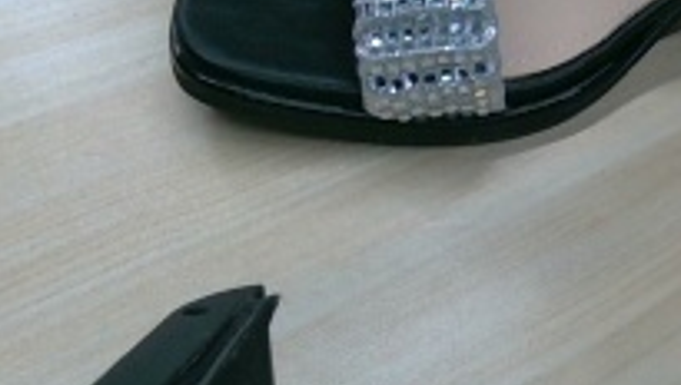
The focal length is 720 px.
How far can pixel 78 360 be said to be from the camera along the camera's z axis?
0.17 meters

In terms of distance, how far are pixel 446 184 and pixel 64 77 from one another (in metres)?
0.11

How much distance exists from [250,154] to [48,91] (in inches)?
2.28

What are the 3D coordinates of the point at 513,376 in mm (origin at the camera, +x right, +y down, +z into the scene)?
(38, 41, 155)

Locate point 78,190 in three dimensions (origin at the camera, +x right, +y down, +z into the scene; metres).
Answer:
(-0.062, 0.000, 0.193)

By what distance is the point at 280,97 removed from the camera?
19.7 cm

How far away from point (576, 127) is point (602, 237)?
0.04 meters

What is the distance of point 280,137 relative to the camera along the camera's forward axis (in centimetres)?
20.4

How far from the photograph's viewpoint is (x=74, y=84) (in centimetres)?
21.7

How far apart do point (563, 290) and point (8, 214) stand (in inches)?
5.24

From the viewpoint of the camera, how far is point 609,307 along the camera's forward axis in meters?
0.16

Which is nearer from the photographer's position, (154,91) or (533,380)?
(533,380)

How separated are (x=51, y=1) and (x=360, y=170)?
109 mm

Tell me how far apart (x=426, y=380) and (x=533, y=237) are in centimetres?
4.8

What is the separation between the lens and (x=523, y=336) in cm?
16.1

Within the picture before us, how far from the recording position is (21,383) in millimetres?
161

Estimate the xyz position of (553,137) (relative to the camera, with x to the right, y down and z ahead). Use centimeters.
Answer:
(6.0, -1.6, 19.9)

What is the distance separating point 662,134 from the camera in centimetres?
19.8

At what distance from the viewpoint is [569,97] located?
19.9cm
